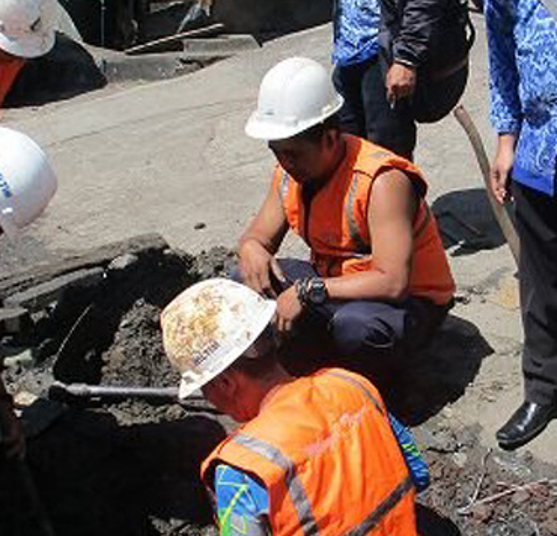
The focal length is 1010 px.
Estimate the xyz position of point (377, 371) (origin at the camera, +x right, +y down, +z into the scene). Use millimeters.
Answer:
(387, 406, 3944)

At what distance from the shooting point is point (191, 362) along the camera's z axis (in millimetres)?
2552

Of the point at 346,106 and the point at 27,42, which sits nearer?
the point at 27,42

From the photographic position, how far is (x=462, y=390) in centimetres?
419

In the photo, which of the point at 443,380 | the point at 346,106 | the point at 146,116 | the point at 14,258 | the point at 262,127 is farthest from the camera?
the point at 146,116

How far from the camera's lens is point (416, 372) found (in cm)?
432

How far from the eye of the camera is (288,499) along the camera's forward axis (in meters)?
2.37

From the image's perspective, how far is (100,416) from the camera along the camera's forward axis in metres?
4.10

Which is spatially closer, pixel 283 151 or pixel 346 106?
pixel 283 151

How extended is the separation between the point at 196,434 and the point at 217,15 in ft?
25.1

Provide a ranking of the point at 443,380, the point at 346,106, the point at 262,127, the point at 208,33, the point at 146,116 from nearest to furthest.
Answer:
the point at 262,127 → the point at 443,380 → the point at 346,106 → the point at 146,116 → the point at 208,33

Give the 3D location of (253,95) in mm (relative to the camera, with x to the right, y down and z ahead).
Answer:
(-220, -1527, 9000)

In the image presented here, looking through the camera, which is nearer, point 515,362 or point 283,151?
point 283,151

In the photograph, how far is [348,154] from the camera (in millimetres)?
3683

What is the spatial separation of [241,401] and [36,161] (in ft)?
3.32

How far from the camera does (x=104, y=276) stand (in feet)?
15.9

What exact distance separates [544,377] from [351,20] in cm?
205

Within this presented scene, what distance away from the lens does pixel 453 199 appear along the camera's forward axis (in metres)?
6.15

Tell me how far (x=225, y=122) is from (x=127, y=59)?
283 centimetres

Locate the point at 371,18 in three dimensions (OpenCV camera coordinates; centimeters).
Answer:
(44, -118, 482)

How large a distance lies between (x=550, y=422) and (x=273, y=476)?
1856mm

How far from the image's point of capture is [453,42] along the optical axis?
4.69 meters

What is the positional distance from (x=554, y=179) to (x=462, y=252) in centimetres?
199
